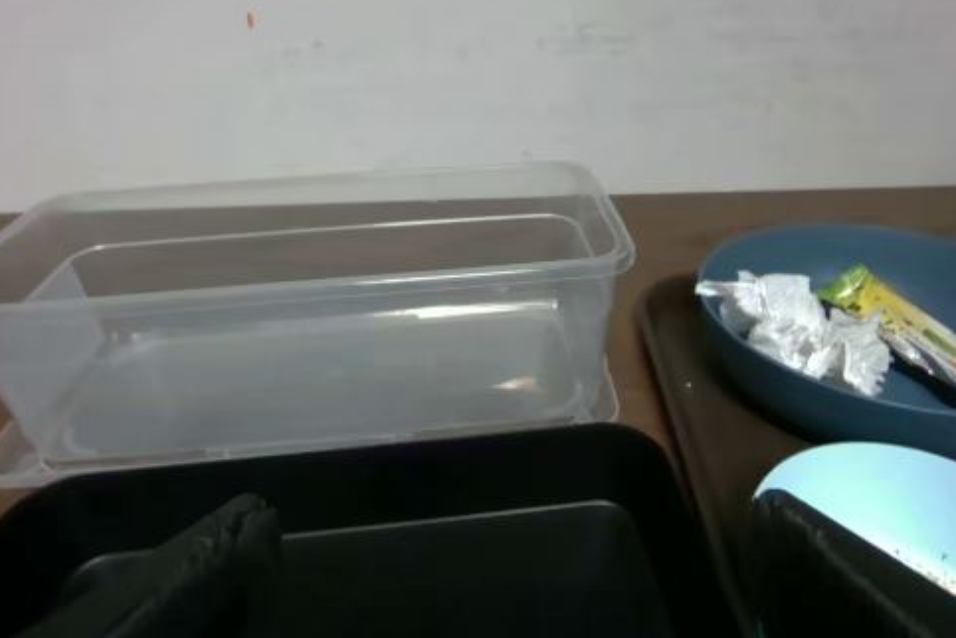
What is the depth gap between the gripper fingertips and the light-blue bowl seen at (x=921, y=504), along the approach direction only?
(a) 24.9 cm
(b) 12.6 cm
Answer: b
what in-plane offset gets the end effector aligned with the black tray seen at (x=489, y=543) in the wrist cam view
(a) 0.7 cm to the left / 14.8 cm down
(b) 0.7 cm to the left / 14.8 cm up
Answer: a
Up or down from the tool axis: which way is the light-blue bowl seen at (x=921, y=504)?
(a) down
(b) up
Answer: a
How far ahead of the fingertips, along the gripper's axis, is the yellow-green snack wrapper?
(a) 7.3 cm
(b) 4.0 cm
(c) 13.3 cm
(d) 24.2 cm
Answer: d
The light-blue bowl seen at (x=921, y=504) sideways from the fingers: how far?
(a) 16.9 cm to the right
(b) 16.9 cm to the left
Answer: a
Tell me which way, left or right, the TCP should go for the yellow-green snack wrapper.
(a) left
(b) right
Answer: b
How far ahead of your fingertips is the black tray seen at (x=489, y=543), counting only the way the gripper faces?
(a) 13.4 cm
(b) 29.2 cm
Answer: a
